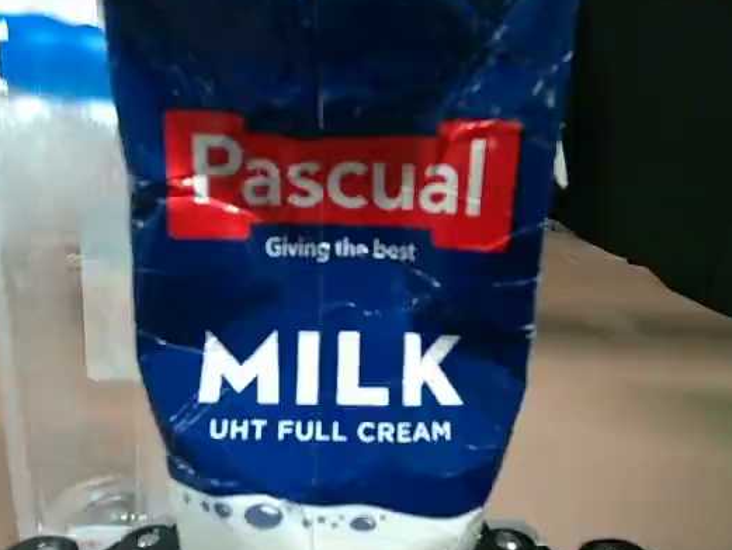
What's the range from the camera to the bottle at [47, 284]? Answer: The camera is 21.7cm from the bottle at [47, 284].
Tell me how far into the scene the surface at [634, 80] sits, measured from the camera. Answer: Depth: 104.9cm.
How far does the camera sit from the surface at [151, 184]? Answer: 7.5cm from the camera.
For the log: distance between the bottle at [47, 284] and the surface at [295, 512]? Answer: My estimate is 18.1cm.
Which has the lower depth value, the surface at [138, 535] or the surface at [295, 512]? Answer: The surface at [295, 512] is closer to the camera.
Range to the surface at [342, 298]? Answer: Depth: 7.8cm.
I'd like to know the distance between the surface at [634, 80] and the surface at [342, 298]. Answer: Approximately 116.1cm.
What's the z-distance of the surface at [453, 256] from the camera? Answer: I'd say 7.8cm.
